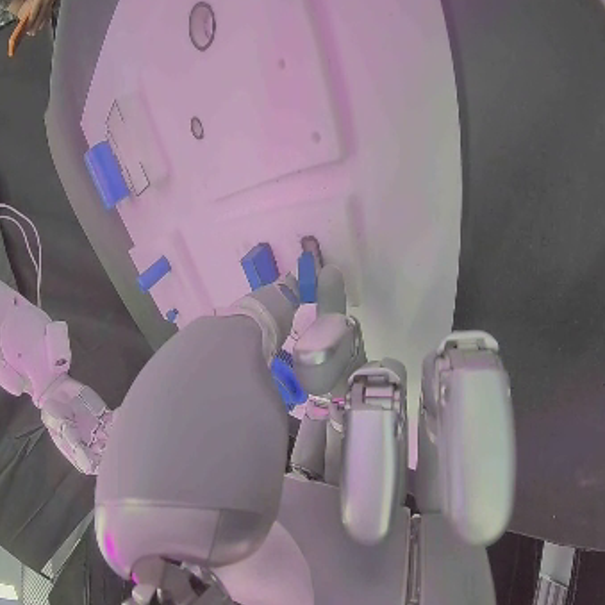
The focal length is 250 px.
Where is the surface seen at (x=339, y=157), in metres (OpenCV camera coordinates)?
(0.017, -0.052, 0.103)

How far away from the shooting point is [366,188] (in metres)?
0.110

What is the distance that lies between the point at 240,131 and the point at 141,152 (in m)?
0.105

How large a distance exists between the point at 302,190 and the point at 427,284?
0.249 feet

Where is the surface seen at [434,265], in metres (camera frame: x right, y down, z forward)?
(0.064, -0.016, 0.109)

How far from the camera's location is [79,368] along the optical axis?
82.2 cm

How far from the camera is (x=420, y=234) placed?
0.106 m

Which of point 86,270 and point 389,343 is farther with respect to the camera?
point 86,270

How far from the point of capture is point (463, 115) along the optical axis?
0.074 metres

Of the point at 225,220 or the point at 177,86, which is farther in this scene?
the point at 225,220

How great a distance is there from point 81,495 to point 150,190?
1435 millimetres

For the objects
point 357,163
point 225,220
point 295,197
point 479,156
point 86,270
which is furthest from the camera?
point 86,270

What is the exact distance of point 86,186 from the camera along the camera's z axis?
12.86 inches

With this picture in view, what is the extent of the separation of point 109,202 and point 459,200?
312 mm

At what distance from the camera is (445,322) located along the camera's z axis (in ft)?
0.391

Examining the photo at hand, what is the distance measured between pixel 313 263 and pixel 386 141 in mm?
60

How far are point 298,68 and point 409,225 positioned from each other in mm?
74

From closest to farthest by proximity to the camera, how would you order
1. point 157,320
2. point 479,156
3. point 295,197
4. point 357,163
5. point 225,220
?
1. point 479,156
2. point 357,163
3. point 295,197
4. point 225,220
5. point 157,320

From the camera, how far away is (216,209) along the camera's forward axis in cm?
17.1

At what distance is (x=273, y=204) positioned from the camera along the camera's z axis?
0.467 feet

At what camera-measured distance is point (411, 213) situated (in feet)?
0.341

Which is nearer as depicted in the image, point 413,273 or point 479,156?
point 479,156

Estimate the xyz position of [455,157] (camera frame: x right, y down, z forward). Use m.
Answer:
(0.061, -0.047, 0.082)
